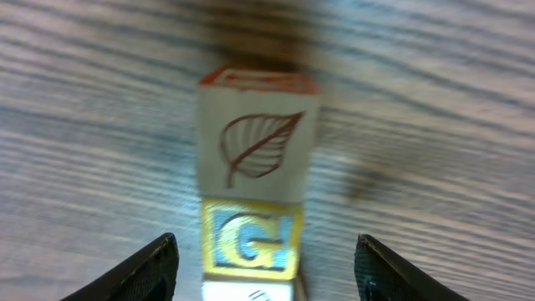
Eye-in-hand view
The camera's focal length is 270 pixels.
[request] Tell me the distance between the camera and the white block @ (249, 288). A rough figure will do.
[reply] 9 cm.
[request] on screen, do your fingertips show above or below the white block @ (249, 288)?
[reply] Above.
